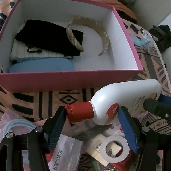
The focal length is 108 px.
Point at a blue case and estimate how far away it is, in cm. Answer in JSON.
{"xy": [43, 66], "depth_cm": 20.9}
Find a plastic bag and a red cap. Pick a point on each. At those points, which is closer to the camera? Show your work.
Plastic bag: pixel (66, 153), depth: about 15.4 cm
Red cap: pixel (79, 111), depth: about 11.0 cm
Comparison: 11.0 < 15.4
Answer: red cap
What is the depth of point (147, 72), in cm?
39.1
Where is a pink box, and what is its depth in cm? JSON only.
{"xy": [66, 80], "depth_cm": 18.2}
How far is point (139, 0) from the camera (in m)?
1.595
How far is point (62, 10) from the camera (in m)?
0.266
